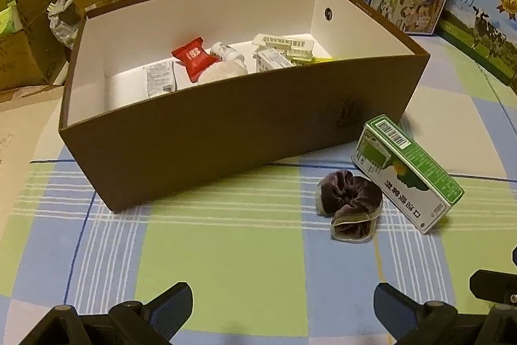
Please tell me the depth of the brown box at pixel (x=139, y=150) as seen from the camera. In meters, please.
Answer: 0.227
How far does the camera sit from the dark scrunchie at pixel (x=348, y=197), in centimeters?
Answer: 28.5
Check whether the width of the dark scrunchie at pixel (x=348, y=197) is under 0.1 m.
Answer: yes
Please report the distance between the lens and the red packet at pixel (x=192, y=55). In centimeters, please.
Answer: 37.4
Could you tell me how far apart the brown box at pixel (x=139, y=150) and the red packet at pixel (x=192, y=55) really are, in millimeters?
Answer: 218
